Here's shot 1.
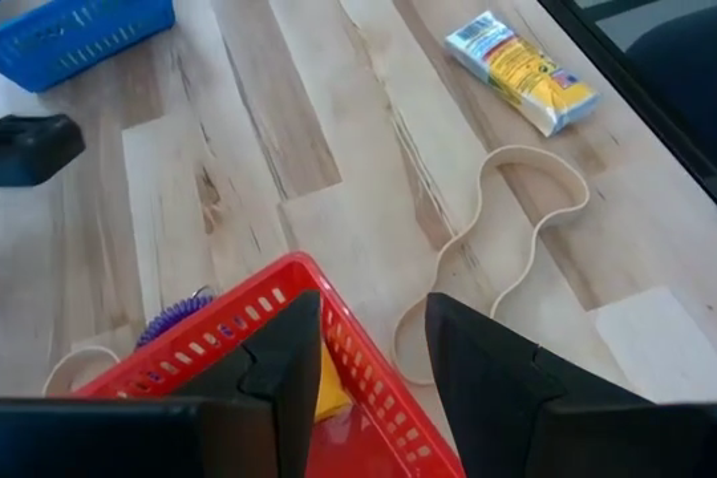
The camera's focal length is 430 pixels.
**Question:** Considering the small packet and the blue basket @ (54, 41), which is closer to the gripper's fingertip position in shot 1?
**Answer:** the small packet

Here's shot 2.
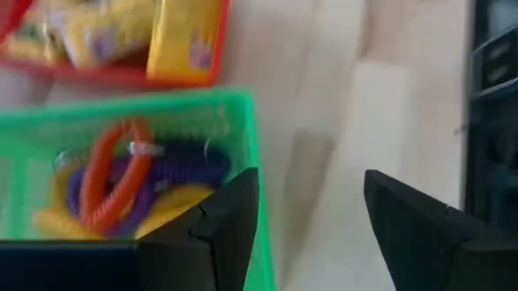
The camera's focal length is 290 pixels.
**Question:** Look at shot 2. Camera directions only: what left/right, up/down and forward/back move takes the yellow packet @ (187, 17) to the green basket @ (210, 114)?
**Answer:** 0.015 m to the right, then 0.060 m down, then 0.001 m back

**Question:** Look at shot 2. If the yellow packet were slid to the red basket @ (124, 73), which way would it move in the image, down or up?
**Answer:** down

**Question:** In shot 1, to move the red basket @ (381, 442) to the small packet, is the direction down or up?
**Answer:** up

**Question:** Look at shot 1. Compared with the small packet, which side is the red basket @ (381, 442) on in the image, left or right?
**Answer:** left

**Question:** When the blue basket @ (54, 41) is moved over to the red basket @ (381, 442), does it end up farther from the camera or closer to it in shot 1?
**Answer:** closer

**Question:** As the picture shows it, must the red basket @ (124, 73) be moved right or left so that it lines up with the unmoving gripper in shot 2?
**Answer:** right

